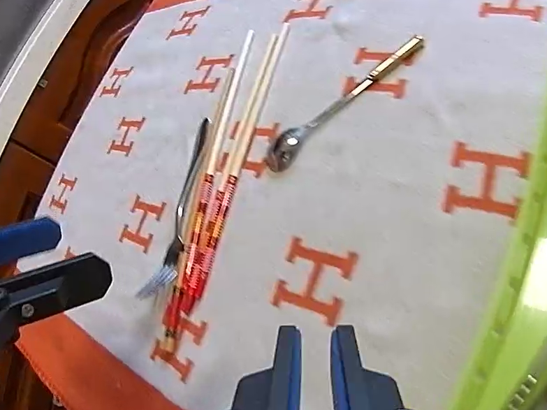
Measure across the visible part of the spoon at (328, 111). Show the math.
Actual span ≈ 11.5 cm
Edges: (267, 166), (387, 58)
Apparent span = sqrt((387 - 267)^2 + (166 - 58)^2) = 161 px
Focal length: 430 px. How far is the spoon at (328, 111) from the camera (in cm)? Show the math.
Distance from the camera = focal length * actual span / apparent span = 430 * 11.5 / 161 = 30.7 cm
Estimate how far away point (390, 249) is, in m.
0.234
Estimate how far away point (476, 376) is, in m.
0.164
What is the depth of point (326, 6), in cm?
33.3
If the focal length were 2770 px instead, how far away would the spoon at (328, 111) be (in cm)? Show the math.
Distance from the camera = focal length * actual span / apparent span = 2770 * 11.5 / 161 = 197.9 cm
